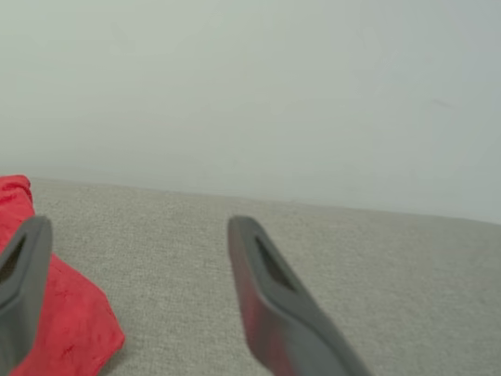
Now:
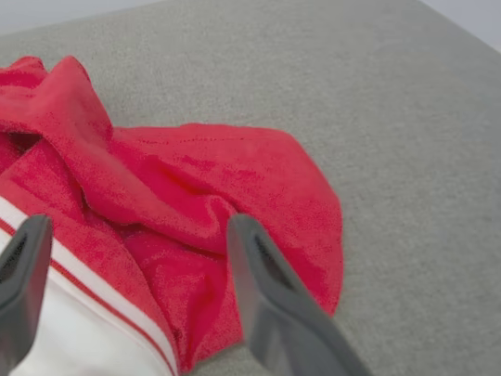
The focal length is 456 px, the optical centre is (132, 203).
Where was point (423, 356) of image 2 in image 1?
out of view
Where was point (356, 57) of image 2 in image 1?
out of view
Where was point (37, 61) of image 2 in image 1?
hidden
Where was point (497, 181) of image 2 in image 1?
out of view
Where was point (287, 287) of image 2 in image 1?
on the gripper
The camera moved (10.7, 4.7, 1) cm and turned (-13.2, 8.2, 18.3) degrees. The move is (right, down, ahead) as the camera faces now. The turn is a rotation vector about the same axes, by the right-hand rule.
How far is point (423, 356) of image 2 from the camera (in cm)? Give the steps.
Same point in image 1: out of view, so can't triangulate
Estimated depth ≈ 18.4 cm
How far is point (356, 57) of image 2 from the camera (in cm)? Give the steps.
Same point in image 1: out of view, so can't triangulate
Estimated depth ≈ 32.6 cm
